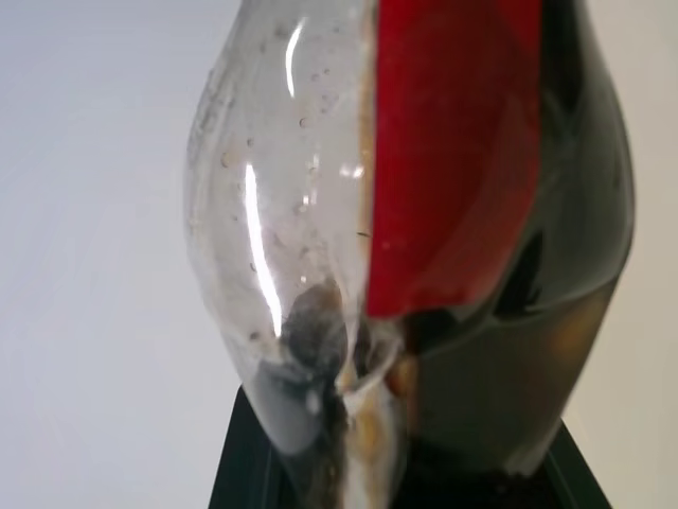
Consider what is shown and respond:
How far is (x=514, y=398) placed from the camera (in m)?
0.08

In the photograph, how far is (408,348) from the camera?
2.99 inches

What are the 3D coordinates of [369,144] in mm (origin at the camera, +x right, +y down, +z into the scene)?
(9, -35, 130)

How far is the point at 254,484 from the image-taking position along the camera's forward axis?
0.197 ft

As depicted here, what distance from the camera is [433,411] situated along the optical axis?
0.07 m

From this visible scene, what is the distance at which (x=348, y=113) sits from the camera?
13.5 centimetres

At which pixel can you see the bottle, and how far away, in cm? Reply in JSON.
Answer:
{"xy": [424, 212], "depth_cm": 12.9}

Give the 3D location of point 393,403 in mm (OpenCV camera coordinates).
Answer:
(8, 23, 64)

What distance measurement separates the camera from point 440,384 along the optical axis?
0.259 ft

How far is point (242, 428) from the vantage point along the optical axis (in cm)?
6.6

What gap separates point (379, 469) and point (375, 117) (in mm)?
102

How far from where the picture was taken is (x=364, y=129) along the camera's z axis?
0.431 feet
